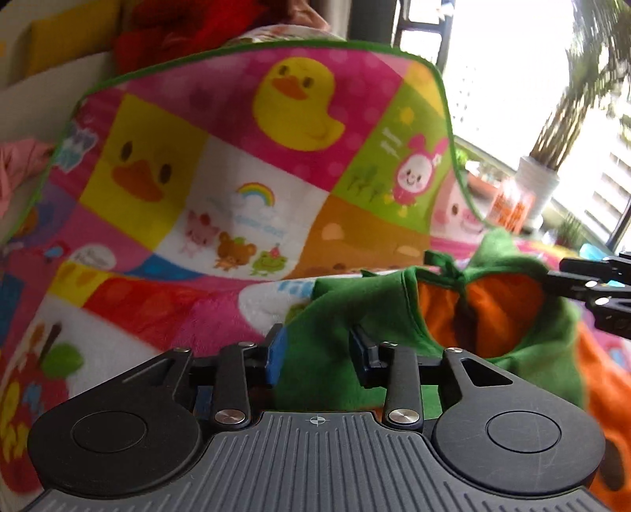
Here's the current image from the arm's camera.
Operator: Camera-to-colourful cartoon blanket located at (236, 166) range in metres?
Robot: 0.350
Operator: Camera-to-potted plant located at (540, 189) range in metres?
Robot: 1.241
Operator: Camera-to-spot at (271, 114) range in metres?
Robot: 0.325
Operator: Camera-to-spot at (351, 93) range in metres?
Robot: 0.327
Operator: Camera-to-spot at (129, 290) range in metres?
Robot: 0.189
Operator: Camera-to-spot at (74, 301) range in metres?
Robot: 0.174
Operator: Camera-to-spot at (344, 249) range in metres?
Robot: 0.430
